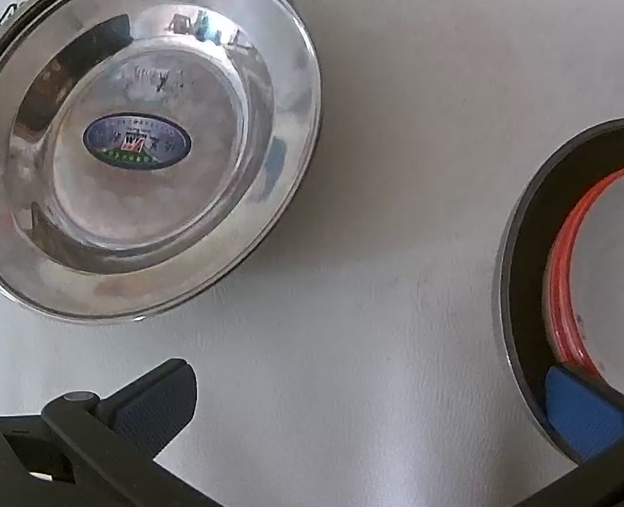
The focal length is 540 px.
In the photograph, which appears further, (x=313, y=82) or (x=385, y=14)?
(x=385, y=14)

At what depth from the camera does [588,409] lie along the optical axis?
0.10 metres

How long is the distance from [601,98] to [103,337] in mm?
237

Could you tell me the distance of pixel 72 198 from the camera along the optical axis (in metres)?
0.20

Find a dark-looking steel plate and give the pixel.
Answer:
(520, 261)

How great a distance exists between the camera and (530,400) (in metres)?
0.14

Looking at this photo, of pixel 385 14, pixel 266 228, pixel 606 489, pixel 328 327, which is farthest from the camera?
pixel 385 14

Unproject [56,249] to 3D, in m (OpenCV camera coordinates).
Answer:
(-0.099, -0.001, 0.191)

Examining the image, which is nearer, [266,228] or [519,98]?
[266,228]

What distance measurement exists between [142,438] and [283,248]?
10.5cm

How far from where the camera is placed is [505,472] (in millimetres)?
178

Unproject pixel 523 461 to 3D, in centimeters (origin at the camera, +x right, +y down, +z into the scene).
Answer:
(7.7, 7.8, 17.9)

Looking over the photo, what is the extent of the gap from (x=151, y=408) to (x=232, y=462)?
0.269 feet

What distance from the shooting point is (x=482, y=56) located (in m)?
0.22

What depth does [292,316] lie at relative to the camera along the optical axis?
0.20m

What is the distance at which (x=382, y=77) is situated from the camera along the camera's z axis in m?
0.22

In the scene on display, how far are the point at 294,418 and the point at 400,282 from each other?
0.06 meters

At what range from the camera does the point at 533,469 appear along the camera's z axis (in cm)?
17.8
